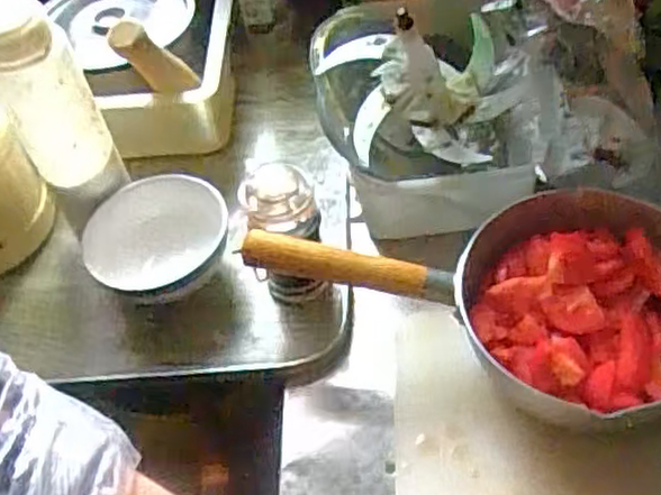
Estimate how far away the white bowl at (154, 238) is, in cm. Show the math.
Opposite edges: (80, 239), (226, 239)
Physical size ≈ 12.3 cm
Size in pixels = 226 - 80 = 146 px
Focal length ≈ 770 px
Depth = focal length · physical size / size in pixels = 770 · 12.3 / 146 = 64.9 cm
